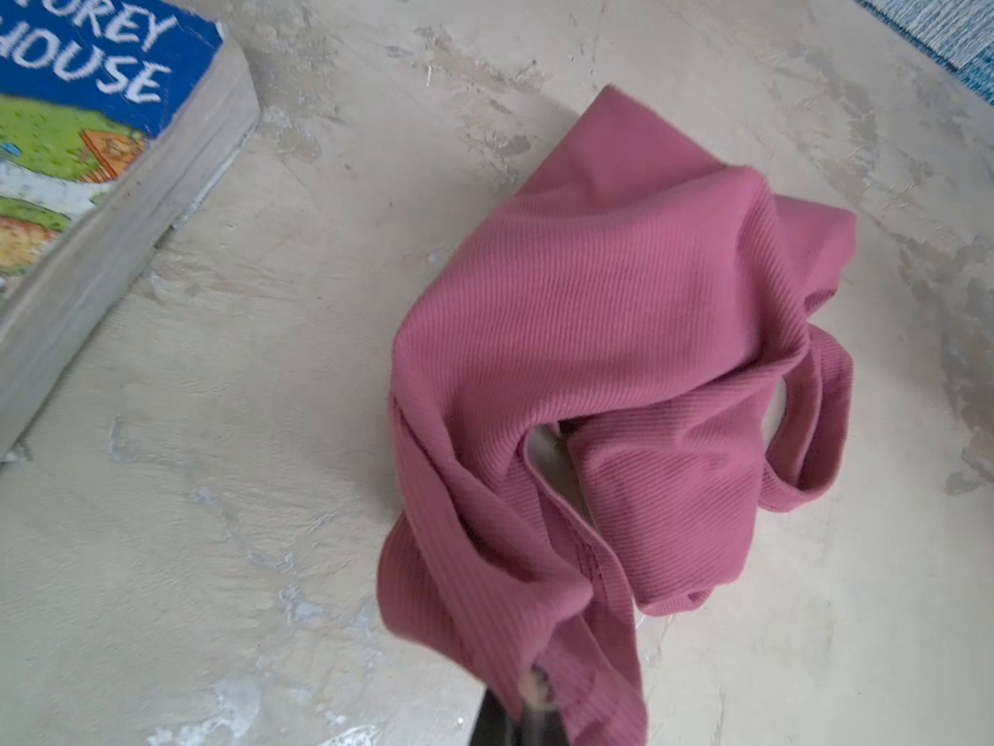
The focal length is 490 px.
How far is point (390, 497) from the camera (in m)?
0.207
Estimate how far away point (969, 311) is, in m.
0.352
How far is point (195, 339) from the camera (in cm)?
19.7
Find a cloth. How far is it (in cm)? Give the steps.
Pixel: (610, 320)
Endpoints: (418, 300), (753, 527)
Size in pixels = √((753 − 418)² + (527 − 300)²) = 405 px
True size ≈ 14.8 cm
Distance = focal length × true size ÷ size in pixels = 490 × 14.8 ÷ 405 = 17.9 cm
